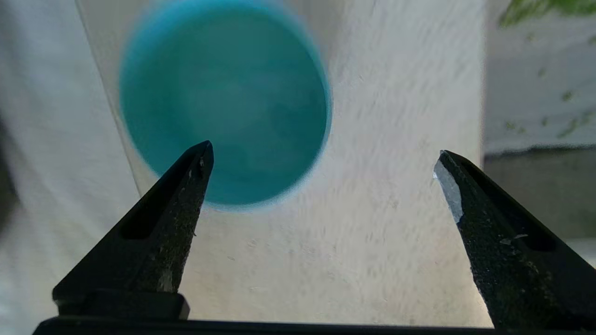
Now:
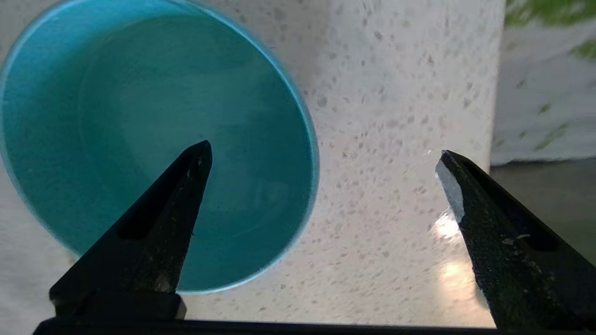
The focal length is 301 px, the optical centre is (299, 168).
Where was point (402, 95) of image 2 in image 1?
[404, 66]
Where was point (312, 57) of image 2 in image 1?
[331, 38]
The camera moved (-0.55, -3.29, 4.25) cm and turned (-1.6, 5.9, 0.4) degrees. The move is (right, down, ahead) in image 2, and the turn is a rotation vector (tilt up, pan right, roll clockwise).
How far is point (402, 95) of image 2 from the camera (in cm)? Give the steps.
Same point in image 1: (404, 66)
Lens distortion: small
Without the rotation = (404, 66) rotated by (1.6, -5.9, -0.4) degrees = (370, 59)
Disparity in y = 59 − 95 = -36 px
Pixels from centre = 59 − 168 = -109 px
Depth = (focal length × move down − pixels from centre × move ahead) ÷ disparity = (301 × (-3.29) − (-109) × 4.25) ÷ (-36) = (-990.29 − (-463.25)) ÷ (-36) = -527.04 ÷ (-36) = 14.6 cm
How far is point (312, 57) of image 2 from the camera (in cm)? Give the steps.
Same point in image 1: (331, 38)
Lens distortion: small
Without the rotation = (331, 38) rotated by (1.6, -5.9, -0.4) degrees = (299, 29)
Disparity in y = 29 − 57 = -28 px
Pixels from centre = 29 − 168 = -139 px
Depth = (focal length × move down − pixels from centre × move ahead) ÷ disparity = (301 × (-3.29) − (-139) × 4.25) ÷ (-28) = (-990.29 − (-590.75)) ÷ (-28) = -399.54 ÷ (-28) = 14.3 cm
